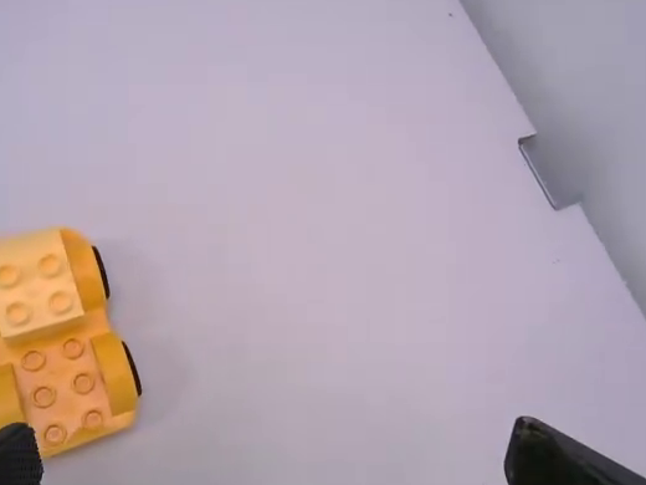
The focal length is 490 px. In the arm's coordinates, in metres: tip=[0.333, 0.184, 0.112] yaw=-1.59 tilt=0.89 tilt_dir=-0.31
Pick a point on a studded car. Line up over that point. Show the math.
Studded car: at (46, 338)
Going straight down, the gripper lands at: (165, 459)
Gap right in the image ≈ -0.057 m
Gap up in the image ≈ 0.046 m
Image right, in the arm's axes = (cos(yaw), sin(yaw)) = (cos(-1.59), sin(-1.59)) = (-0.019, -1.000)
Image up, in the arm's axes = (-sin(yaw), cos(yaw)) = (1.000, -0.019)
Move = gap right × image right + gap up × image up = -0.057 × (-0.019, -1.000) + 0.046 × (1.000, -0.019) = (0.047, 0.056) m
New position = tip + move = (0.333, 0.184) + (0.047, 0.056) = (0.380, 0.240) m
Length of the move = √(0.047² + 0.056²) = 0.073 m
Lined up before moving (within 0.02 m)? 0.073 ≥ 0.02, so no
